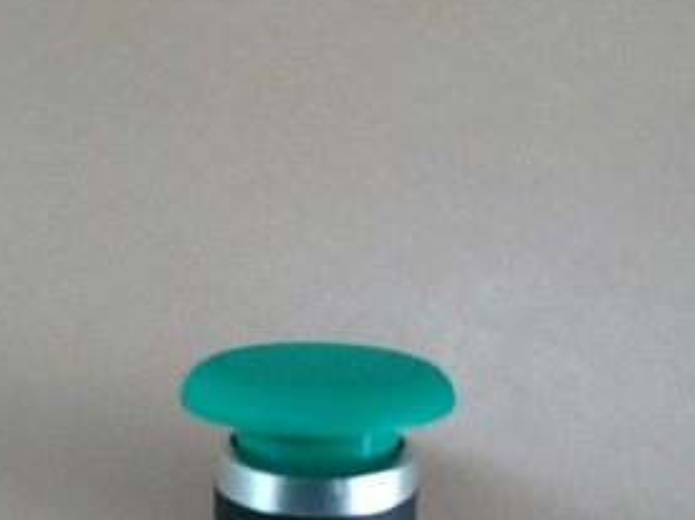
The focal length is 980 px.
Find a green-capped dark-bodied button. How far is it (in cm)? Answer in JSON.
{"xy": [312, 405], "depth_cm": 14.0}
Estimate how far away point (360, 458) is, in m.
0.143
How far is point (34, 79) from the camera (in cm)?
35.2
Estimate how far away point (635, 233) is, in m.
0.338
